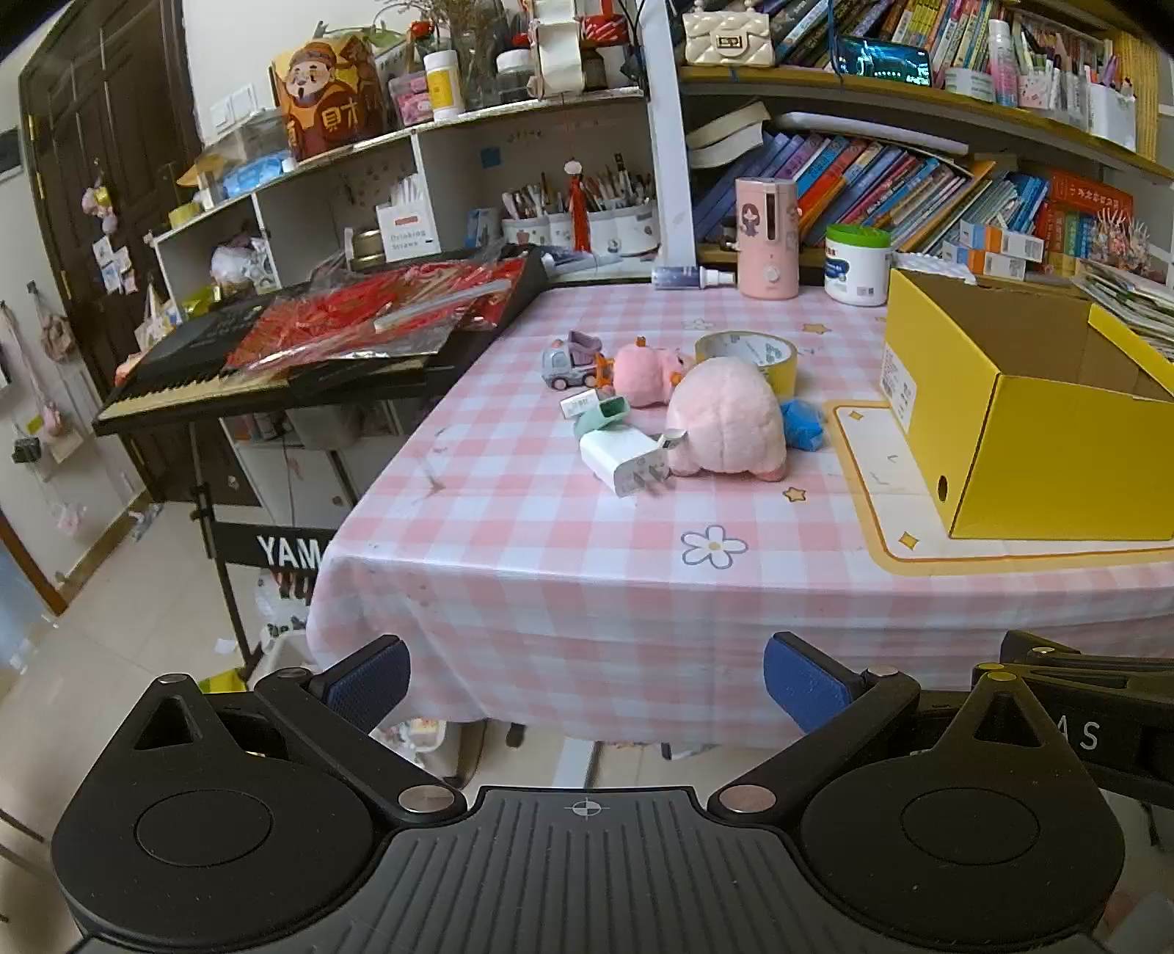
Question: Would the big pink plush located at (727, 419) need a longer hook than the toy truck located at (569, 360) to pull it in to the camera?
a. no b. yes
Answer: a. no

Question: The open yellow box located at (1028, 412) sits toward which compass direction, east or west, if this photo was taken with the camera level and looking north?
a. east b. west
Answer: a. east

Question: Suppose a lens blur is added that grows stronger with distance from the camera. Which of the toy truck located at (569, 360) or the big pink plush located at (727, 419) would be more blurred?
a. the big pink plush b. the toy truck
Answer: b. the toy truck

